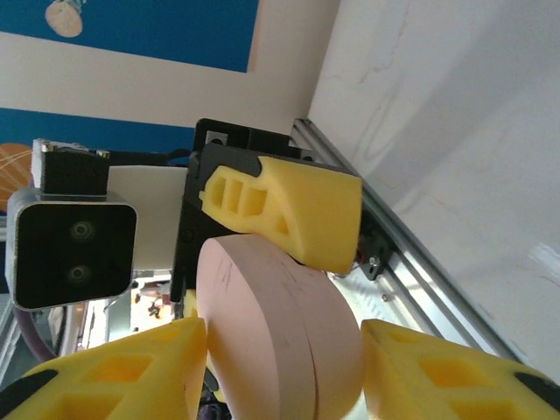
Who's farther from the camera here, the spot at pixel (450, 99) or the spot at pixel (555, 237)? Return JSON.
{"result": "spot at pixel (450, 99)"}
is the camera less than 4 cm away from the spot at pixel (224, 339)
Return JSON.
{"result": false}
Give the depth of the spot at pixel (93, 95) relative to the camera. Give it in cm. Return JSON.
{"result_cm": 61.6}
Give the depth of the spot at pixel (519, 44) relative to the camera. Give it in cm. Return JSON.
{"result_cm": 30.0}
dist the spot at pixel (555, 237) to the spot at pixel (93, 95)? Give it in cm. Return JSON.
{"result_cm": 69.1}
